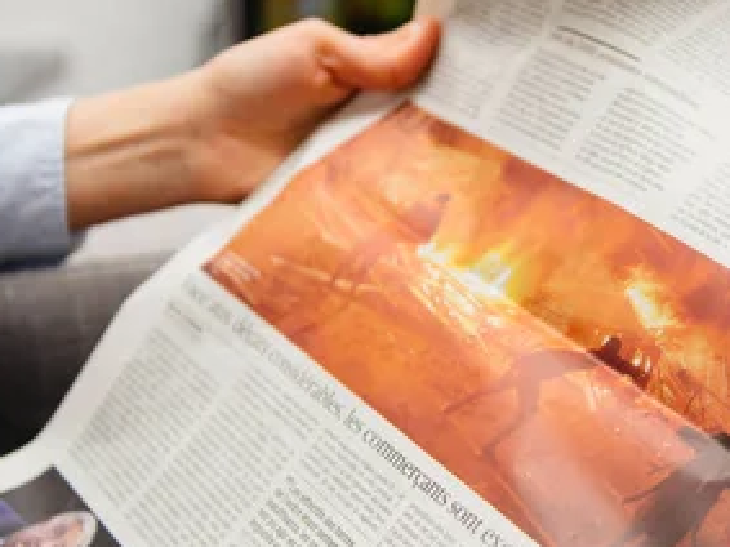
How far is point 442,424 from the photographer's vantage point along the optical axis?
0.42 metres

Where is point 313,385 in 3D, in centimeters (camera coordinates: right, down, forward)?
(-2, 4, 46)

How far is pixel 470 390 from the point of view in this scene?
0.42 metres

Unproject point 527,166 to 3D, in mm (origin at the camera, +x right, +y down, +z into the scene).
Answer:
(67, -44, 476)

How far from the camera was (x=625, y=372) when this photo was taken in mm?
401

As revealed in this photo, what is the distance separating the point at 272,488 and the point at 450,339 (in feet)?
0.28

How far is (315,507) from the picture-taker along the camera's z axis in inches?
16.7

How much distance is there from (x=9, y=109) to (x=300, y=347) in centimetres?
25

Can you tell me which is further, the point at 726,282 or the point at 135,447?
the point at 135,447

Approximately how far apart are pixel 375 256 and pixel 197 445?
0.11m

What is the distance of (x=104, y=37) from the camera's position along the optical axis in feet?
4.13

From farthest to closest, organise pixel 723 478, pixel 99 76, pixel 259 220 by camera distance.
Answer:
pixel 99 76
pixel 259 220
pixel 723 478

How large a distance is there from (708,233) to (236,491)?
0.20 meters

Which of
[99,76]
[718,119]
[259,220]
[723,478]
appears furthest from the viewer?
[99,76]

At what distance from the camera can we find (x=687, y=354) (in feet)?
1.28

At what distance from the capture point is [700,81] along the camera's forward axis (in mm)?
444

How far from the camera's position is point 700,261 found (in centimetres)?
40

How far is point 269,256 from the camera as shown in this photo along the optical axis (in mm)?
521

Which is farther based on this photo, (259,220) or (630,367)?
(259,220)

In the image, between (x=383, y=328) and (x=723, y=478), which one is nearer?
(x=723, y=478)

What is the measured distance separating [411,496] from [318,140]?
0.22 m

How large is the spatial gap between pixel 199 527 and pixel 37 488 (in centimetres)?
10

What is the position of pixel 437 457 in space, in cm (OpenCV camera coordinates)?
(3, 7, 41)
